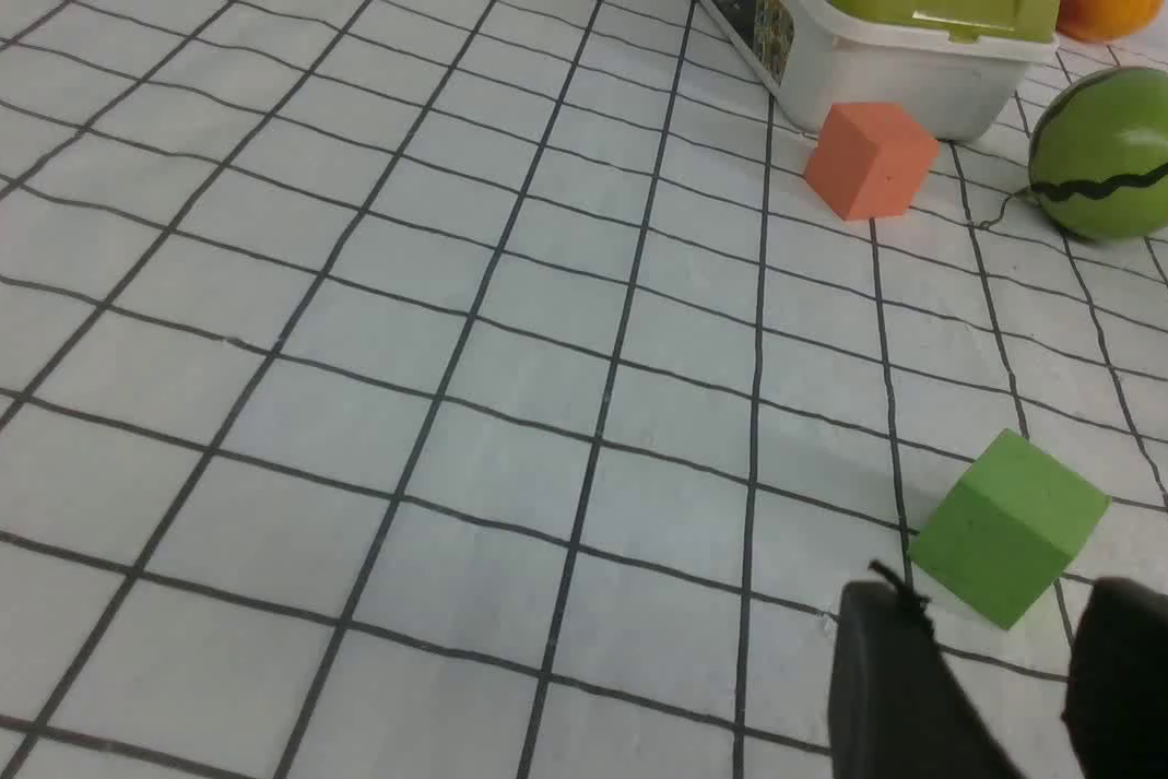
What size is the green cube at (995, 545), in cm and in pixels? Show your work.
Real size ≈ 4.8 cm
Edge pixels: (957, 596), (1059, 462)
Apparent size = √((1059 - 957)² + (596 - 462)²) = 168 px
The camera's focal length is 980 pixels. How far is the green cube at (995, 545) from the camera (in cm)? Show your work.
Distance from the camera = focal length × real size / apparent size = 980 × 4.8 / 168 = 28.0 cm
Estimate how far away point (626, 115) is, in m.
0.445
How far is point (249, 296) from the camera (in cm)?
30.4
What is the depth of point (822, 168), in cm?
42.9
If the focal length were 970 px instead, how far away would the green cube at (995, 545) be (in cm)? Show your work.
Distance from the camera = focal length × real size / apparent size = 970 × 4.8 / 168 = 27.7 cm
